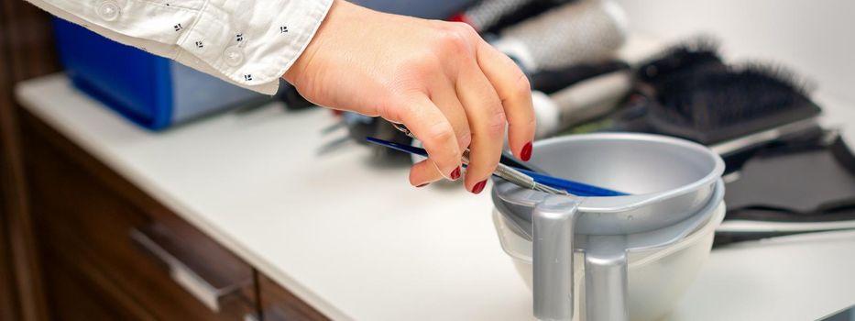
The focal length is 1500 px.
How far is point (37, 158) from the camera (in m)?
1.389
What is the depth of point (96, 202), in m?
1.282
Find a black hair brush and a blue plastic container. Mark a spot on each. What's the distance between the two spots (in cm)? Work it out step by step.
Black hair brush: at (722, 99), depth ≈ 115.1 cm
Blue plastic container: at (142, 81), depth ≈ 121.5 cm
Offset across the image ≈ 45.7 cm
Depth offset = 121.5 - 115.1 = 6.4 cm
Distance = √(offset across the image² + depth offset²) = √(45.7² + 6.4²) = 46.1 cm
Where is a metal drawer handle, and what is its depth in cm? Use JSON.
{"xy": [186, 273], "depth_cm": 113.0}
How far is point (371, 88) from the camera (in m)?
0.867
